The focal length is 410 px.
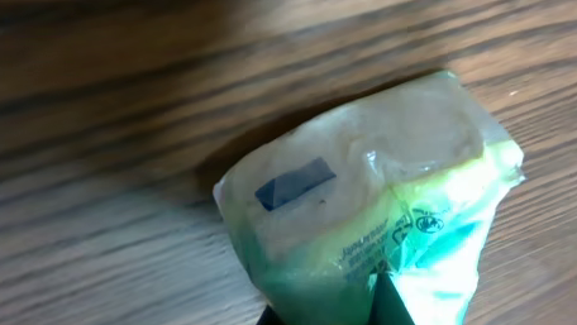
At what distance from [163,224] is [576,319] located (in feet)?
0.829

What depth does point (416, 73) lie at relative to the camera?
0.077 m

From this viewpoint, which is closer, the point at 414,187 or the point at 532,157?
the point at 414,187

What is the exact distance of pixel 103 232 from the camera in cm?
8.1

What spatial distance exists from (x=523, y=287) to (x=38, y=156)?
0.180 meters

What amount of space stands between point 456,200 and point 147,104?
0.055m

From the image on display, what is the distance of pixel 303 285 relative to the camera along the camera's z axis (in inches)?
2.66

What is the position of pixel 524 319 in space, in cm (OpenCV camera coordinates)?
(11.7, 7.8, 19.6)

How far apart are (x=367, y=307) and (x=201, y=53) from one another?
5.0 centimetres

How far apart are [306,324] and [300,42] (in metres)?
0.047

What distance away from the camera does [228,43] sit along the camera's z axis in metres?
0.063

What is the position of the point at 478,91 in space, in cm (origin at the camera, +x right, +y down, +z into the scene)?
(4.1, -1.5, 8.5)

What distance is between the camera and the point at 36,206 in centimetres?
7.3

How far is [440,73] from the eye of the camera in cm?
7.8

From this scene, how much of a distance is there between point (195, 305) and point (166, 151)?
0.161 ft

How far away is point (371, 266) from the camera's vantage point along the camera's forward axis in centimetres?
7.0

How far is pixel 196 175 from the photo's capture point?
7.9cm

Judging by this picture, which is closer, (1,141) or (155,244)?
(1,141)

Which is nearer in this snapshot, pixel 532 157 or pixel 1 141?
pixel 1 141

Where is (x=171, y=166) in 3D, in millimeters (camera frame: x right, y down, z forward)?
(-21, 1, 76)

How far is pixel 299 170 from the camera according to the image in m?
0.073
